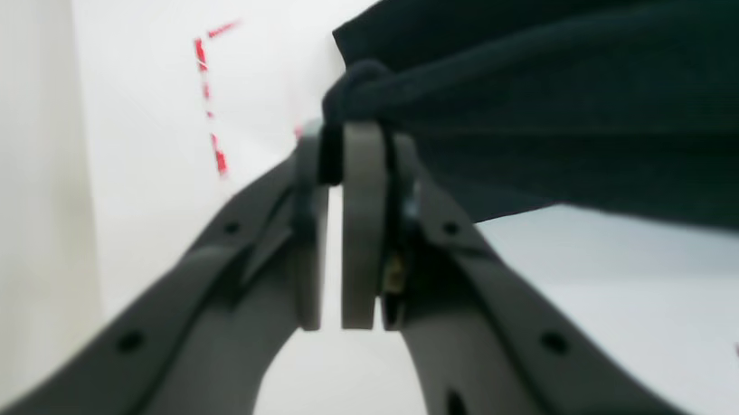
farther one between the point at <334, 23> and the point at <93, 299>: The point at <93, 299>
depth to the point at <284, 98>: 37.6 centimetres
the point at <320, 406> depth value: 33.8 centimetres
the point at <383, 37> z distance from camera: 32.6 centimetres
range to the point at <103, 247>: 42.2 centimetres
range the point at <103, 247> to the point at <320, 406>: 23.8 centimetres
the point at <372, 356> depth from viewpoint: 32.9 centimetres
